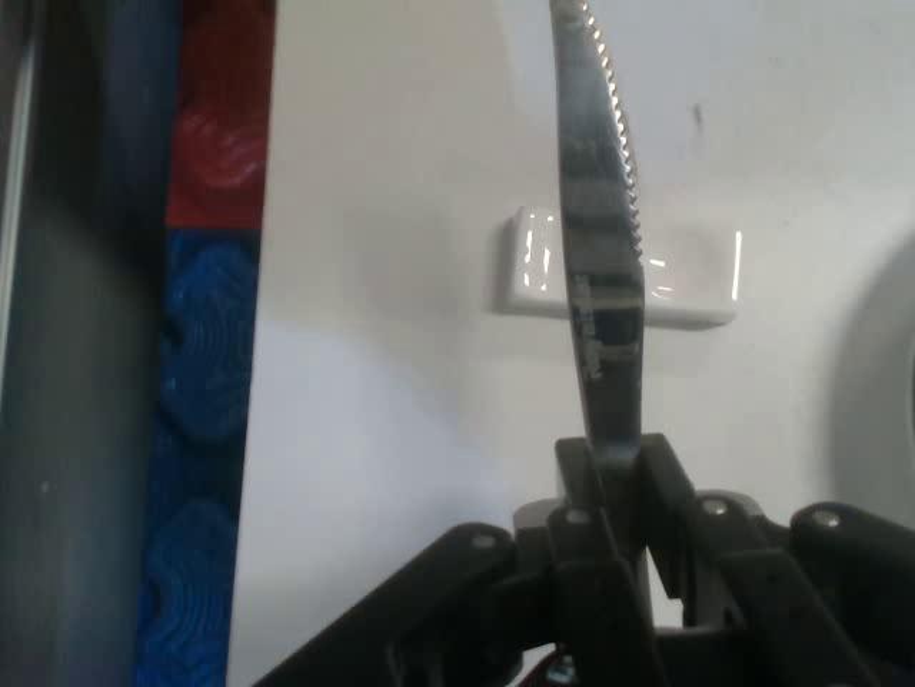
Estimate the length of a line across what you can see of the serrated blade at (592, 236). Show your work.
Real size ≈ 1.3 cm
Edges: (564, 239), (637, 233)
Size in pixels = √((637 − 564)² + (239 − 233)²) = 73 px
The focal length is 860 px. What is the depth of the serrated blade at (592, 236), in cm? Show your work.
Depth = focal length × real size / size in pixels = 860 × 1.3 / 73 = 15.3 cm
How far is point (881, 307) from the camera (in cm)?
28.8
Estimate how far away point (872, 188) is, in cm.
29.2
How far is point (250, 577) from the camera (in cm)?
29.3
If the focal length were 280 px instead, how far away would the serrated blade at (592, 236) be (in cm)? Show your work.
Depth = focal length × real size / size in pixels = 280 × 1.3 / 73 = 5.0 cm
